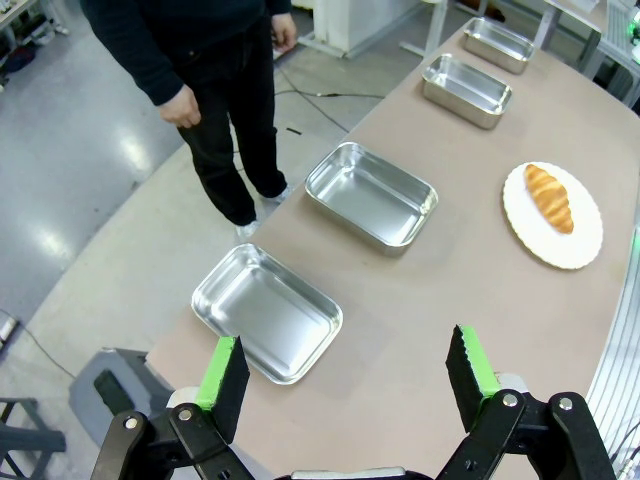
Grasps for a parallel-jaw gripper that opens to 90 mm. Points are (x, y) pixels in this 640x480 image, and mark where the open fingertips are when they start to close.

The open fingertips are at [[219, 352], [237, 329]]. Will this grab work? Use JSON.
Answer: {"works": true}

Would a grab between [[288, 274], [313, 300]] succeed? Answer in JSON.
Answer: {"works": false, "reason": "too_narrow"}

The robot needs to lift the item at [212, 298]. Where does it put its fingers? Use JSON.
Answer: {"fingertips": [[279, 291], [300, 267]]}

